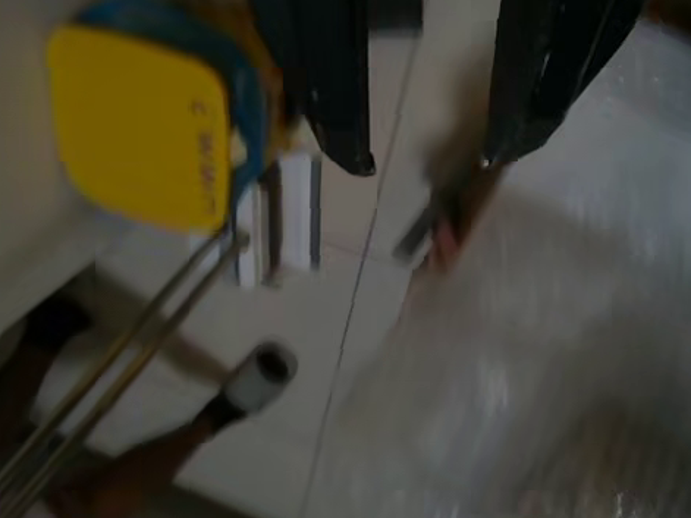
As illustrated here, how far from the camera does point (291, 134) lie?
0.864 metres

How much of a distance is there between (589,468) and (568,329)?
9.7cm

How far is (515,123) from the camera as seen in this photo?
0.086 m

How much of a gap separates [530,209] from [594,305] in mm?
90

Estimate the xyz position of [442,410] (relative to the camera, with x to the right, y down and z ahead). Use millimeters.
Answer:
(67, 104, 397)

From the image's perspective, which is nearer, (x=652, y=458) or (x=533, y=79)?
(x=533, y=79)

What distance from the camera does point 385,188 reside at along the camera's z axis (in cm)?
90.2

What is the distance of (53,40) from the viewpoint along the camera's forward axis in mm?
627

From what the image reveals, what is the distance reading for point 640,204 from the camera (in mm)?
409

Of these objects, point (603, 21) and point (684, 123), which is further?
point (684, 123)

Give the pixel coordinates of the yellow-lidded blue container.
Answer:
(150, 122)

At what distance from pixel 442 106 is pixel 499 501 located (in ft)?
1.913

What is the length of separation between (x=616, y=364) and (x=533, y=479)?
0.314ft

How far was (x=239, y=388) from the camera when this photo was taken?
3.630 ft

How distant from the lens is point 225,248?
0.880 m

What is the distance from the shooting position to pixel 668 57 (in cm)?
39.3

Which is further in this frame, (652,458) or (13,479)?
(13,479)

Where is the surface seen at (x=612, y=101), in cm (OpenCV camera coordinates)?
(19.8, -11.6, 41.4)
